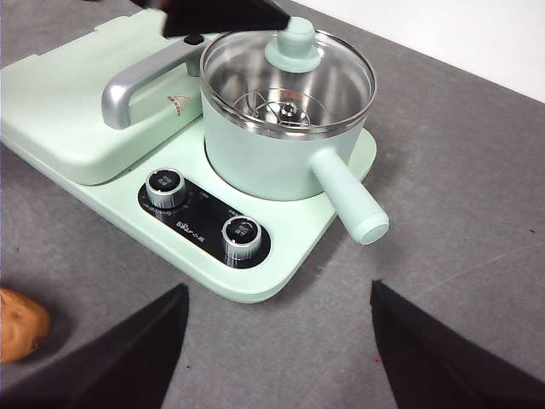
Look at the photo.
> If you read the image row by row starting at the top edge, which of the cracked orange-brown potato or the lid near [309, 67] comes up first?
The lid.
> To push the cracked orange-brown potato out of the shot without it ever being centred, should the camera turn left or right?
Right.
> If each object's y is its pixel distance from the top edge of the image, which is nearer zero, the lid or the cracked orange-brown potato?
The lid.
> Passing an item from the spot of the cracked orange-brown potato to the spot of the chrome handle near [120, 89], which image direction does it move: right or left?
Right.
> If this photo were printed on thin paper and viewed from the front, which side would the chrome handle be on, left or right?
Left.
